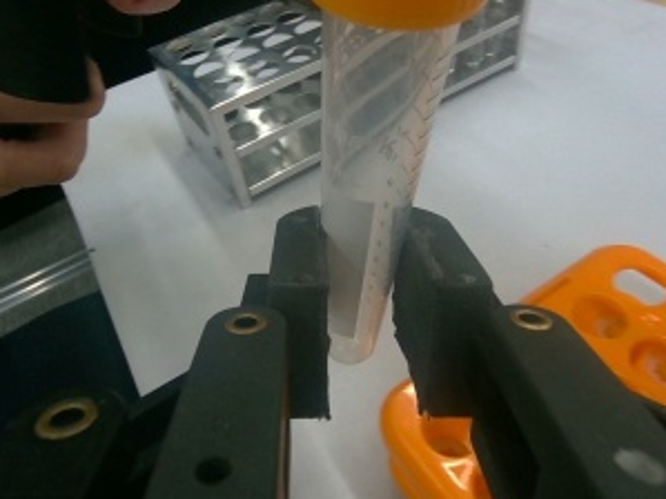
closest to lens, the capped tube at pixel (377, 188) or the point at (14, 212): The capped tube at pixel (377, 188).
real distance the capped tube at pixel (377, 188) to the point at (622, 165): 0.27 m.
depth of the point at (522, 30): 0.35 m.
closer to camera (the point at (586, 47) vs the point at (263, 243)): The point at (263, 243).
